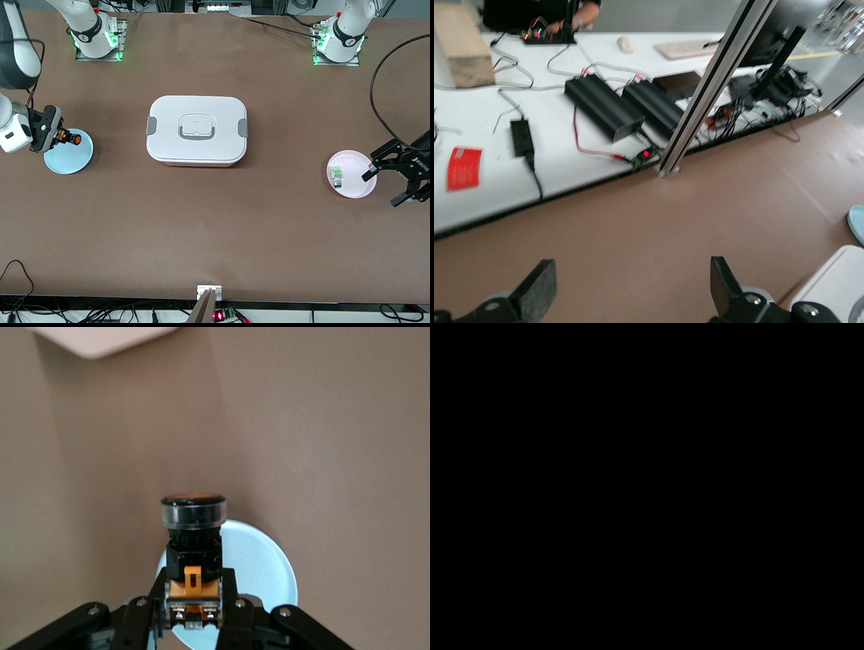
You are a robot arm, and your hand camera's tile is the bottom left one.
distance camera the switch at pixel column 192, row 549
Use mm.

Roughly 126 millimetres from the viewpoint.

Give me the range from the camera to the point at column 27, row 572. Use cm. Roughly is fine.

It's about 40 centimetres away.

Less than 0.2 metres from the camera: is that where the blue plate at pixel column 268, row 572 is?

No

